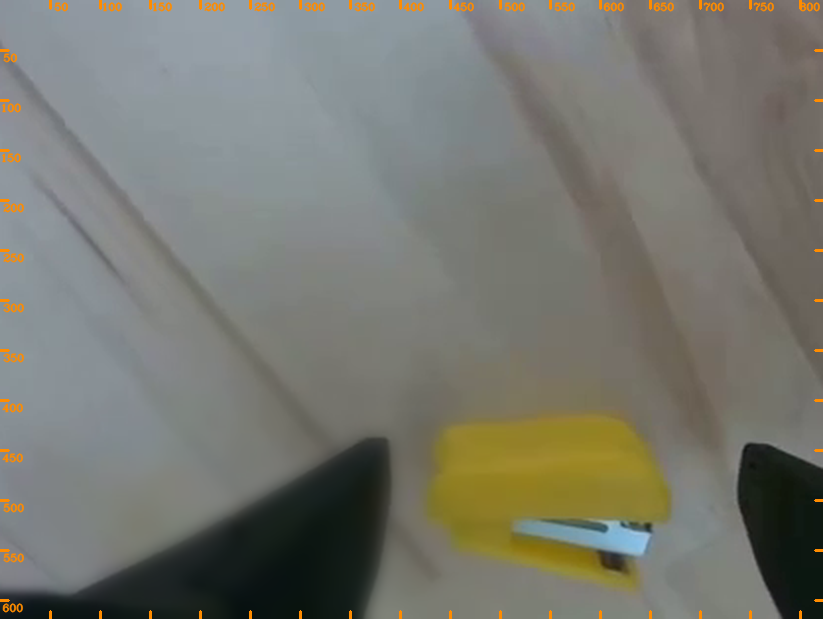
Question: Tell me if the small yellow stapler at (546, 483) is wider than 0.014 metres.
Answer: yes

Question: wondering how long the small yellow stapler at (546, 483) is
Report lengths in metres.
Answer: 0.037 metres

